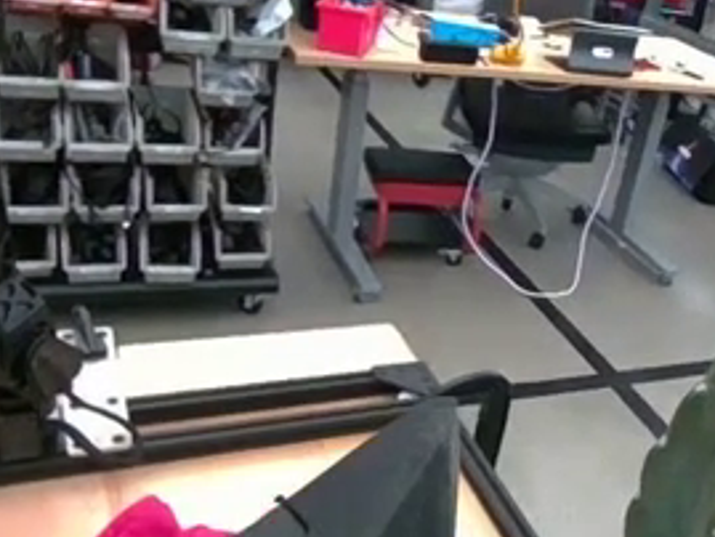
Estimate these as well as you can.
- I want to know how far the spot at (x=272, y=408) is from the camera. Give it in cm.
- 84.8 cm
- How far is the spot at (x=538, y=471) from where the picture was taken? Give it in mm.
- 2056 mm
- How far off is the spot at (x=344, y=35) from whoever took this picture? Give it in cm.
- 238.0 cm
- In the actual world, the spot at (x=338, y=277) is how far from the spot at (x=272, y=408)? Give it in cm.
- 198.1 cm
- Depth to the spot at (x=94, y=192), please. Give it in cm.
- 236.4 cm
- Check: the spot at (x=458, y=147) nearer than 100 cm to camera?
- nope
